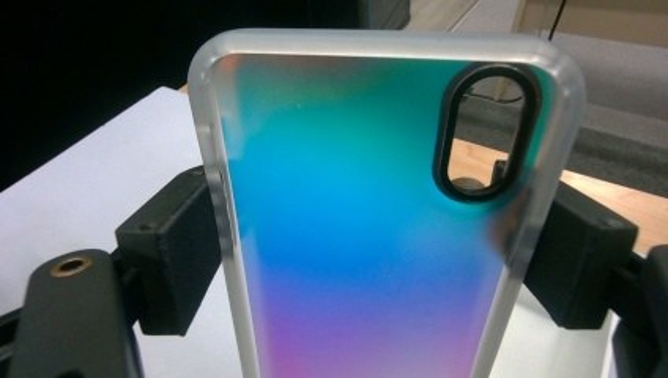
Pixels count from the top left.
Can you tell how far the spot at 222,363 is from the camera? (in meters) 0.295 metres
Kindly provide the distance between the spot at 126,90 and the spot at 98,166. (in meters) 0.846 metres
distance camera the spot at 98,166
(in meters) 0.492 metres
Nearer to camera: the spot at 219,328, or the spot at 126,90? the spot at 219,328
